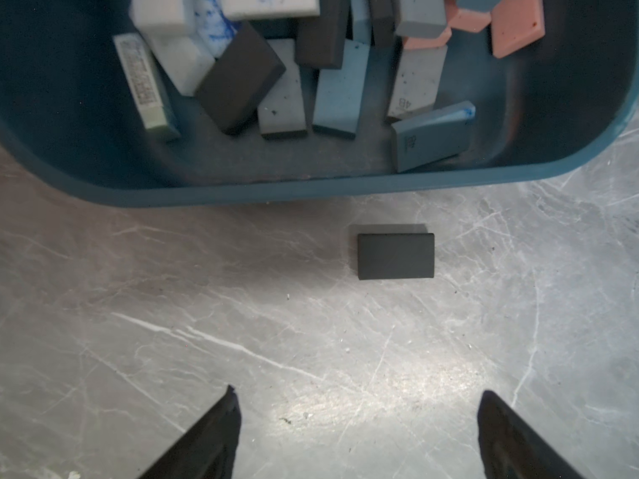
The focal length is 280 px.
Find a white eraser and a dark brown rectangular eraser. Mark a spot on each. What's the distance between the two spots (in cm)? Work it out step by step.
White eraser: pixel (161, 16), depth ≈ 12.4 cm
Dark brown rectangular eraser: pixel (231, 92), depth ≈ 14.1 cm
Offset across the image ≈ 3.2 cm
Depth offset = 14.1 − 12.4 = 1.7 cm
Straight-line distance = √(offset across the image² + depth offset²) = √(3.2² + 1.7²) = 3.6 cm
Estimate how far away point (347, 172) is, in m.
0.164
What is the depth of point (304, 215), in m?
0.166
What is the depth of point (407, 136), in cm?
14.7
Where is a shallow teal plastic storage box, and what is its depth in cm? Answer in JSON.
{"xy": [554, 97], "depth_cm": 14.9}
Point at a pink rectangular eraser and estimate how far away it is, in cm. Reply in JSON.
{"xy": [518, 16], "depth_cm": 15.4}
